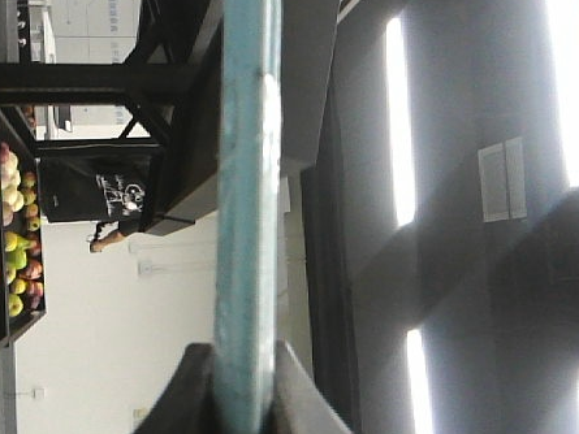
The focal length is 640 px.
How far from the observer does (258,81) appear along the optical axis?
8.8 centimetres

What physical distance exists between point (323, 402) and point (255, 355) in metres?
0.020

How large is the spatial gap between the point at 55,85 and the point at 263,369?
177.8 cm

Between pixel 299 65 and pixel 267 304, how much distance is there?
0.784 meters

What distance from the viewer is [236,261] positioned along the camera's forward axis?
8.6 cm

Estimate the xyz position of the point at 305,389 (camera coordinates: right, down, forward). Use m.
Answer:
(0.002, 0.026, 0.096)

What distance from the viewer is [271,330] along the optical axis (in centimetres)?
11.1

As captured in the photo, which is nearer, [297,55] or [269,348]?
[269,348]

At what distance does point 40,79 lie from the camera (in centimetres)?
170.6

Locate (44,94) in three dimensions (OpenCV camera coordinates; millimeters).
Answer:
(-666, -337, 1718)

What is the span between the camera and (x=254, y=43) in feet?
0.293

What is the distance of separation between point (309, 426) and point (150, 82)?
179.5 cm

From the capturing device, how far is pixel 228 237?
0.288 ft

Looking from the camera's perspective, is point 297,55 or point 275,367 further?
point 297,55

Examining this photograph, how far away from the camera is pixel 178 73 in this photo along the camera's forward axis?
5.937 ft

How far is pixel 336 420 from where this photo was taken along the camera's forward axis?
0.089 m
